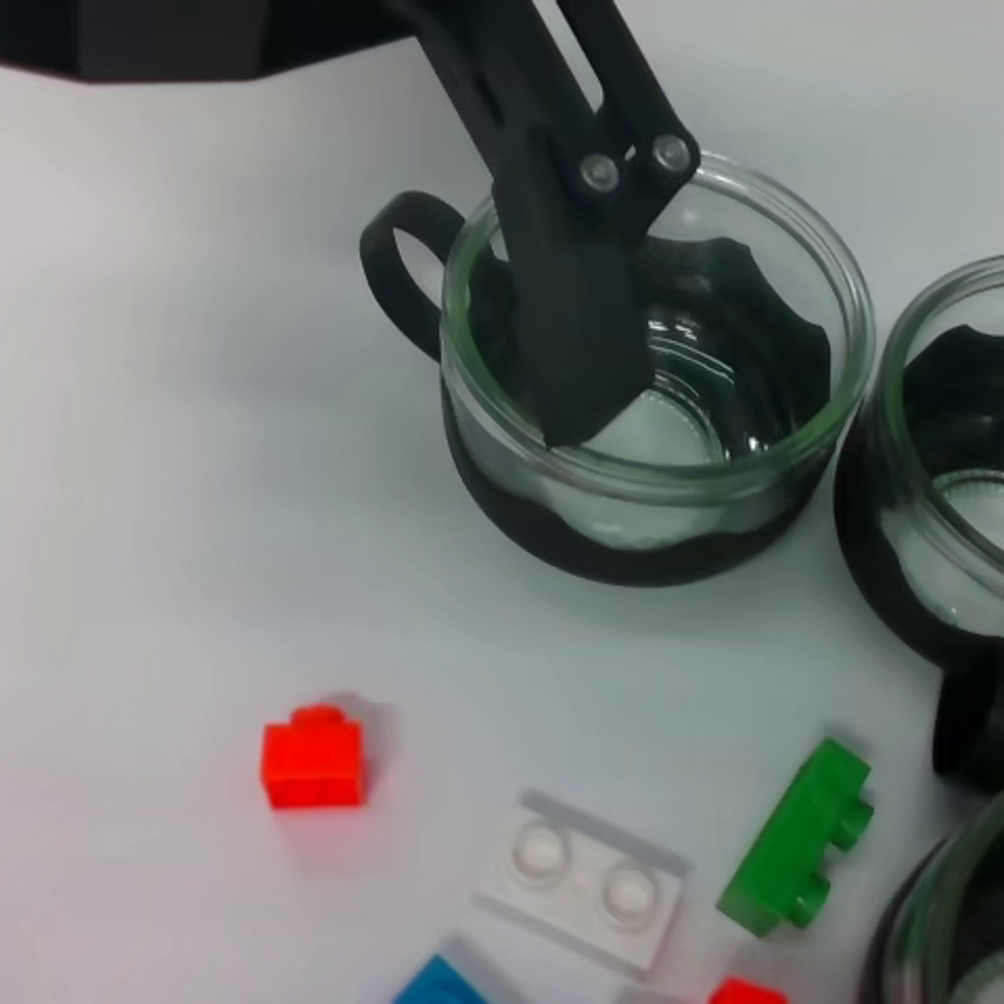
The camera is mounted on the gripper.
**Any idea how wide the small red block seen at [310, 754] is?**
That'd be about 1.6 centimeters.

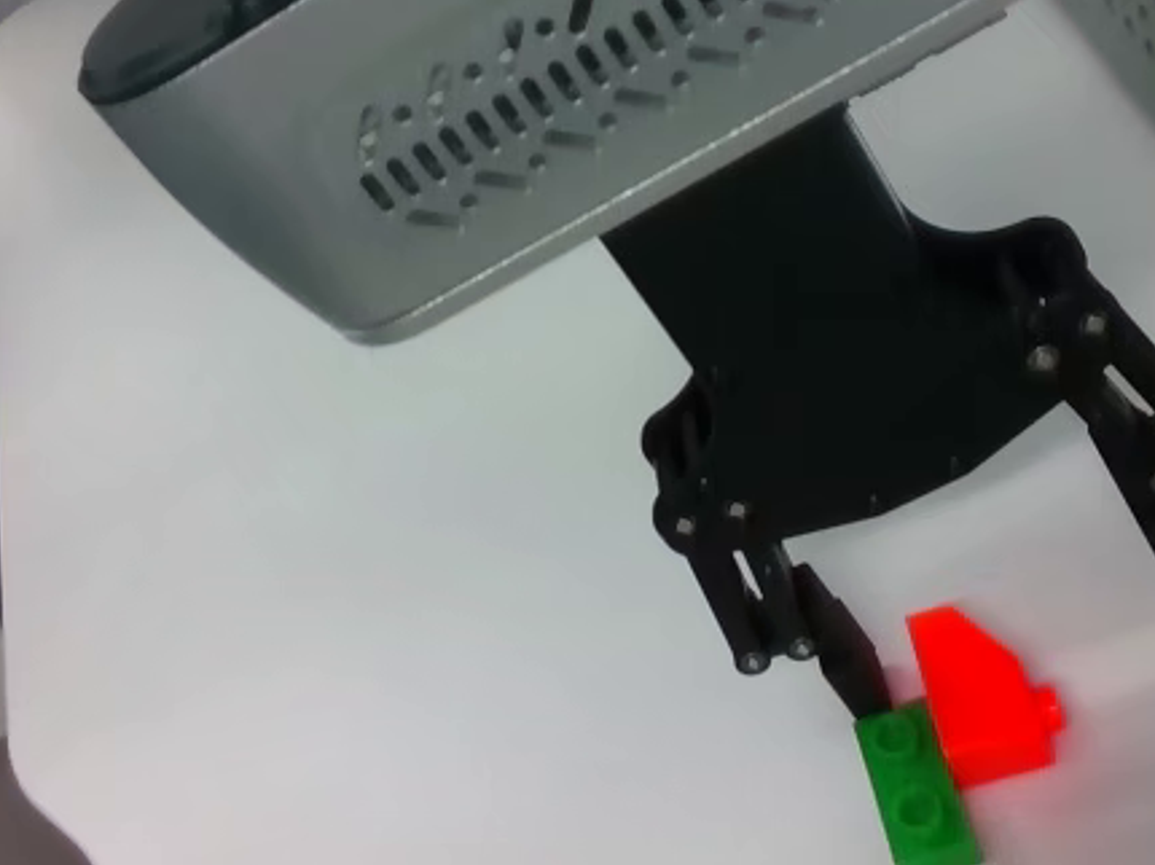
**Any idea how wide the red block seen at [995, 721] is?**
That'd be about 1.9 centimeters.

